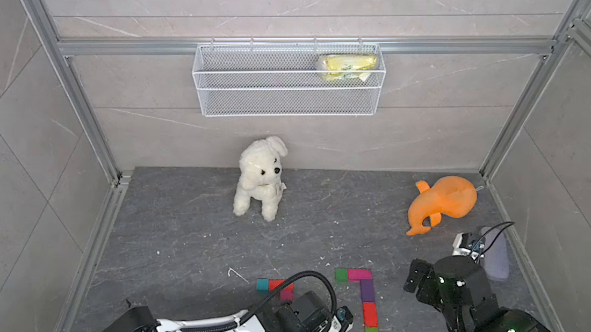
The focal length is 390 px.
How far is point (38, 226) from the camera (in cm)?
89.5
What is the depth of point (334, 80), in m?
0.907
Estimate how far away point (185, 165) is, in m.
1.237
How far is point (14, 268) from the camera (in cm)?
82.3
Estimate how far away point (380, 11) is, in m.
0.888
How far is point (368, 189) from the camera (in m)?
1.192
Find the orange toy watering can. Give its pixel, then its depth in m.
(452, 196), 1.082 m
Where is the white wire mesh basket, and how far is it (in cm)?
(230, 71), 93.8 cm
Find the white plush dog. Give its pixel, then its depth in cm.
(260, 171), 98.7 cm
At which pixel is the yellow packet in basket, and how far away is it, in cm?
(338, 66), 86.8 cm
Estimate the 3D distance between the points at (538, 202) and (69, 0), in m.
1.268
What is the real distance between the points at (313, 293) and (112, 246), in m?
0.644
